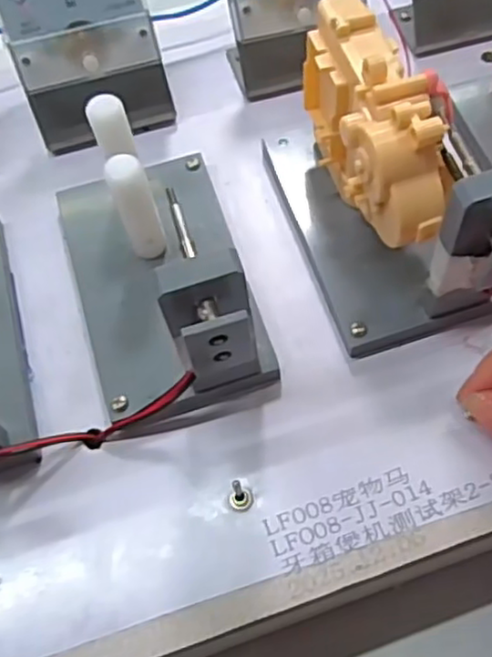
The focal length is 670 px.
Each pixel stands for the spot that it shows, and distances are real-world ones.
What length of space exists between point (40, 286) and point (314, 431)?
0.14 meters

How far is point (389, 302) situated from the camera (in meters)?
0.27

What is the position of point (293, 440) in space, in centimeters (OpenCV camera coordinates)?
(1.9, 4.4, 25.8)

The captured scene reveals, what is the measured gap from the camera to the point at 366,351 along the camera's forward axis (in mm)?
271

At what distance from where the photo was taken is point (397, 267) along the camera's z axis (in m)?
0.28

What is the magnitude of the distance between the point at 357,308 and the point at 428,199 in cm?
5.9

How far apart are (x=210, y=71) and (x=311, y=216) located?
10.9cm

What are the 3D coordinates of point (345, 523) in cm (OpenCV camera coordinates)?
(3.7, 7.2, 24.2)

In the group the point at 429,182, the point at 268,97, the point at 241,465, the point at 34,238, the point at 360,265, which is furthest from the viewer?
the point at 268,97

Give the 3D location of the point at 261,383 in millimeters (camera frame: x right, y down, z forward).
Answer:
(7, 22, 268)

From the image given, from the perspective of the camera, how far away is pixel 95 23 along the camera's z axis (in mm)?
308

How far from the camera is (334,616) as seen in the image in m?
0.29

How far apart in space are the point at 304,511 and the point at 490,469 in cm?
7.3

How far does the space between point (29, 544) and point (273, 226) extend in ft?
0.55

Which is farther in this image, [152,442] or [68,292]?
[68,292]

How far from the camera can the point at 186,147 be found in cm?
33.4

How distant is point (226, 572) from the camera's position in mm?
237

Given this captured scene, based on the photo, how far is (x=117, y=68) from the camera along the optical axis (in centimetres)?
31.5

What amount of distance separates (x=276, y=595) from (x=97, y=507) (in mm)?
75

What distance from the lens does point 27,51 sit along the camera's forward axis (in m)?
0.30

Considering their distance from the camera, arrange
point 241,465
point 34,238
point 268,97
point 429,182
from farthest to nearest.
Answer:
point 268,97
point 34,238
point 241,465
point 429,182

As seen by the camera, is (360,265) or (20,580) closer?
(20,580)

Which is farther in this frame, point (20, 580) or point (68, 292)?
point (68, 292)
